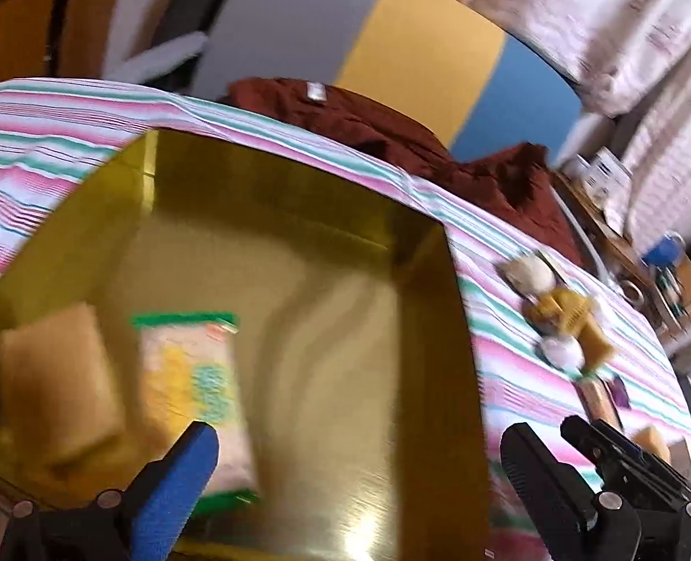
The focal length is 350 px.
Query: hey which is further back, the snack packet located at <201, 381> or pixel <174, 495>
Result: The snack packet located at <201, 381> lies farther out.
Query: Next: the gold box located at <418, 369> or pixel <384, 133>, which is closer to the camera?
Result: The gold box located at <418, 369>, it seems.
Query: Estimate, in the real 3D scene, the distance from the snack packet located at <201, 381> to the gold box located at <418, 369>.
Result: It's about 15.9 centimetres.
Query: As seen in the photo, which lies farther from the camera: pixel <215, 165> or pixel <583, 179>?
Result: I'd go with pixel <583, 179>.
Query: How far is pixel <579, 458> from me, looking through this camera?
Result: Its depth is about 25.8 centimetres.
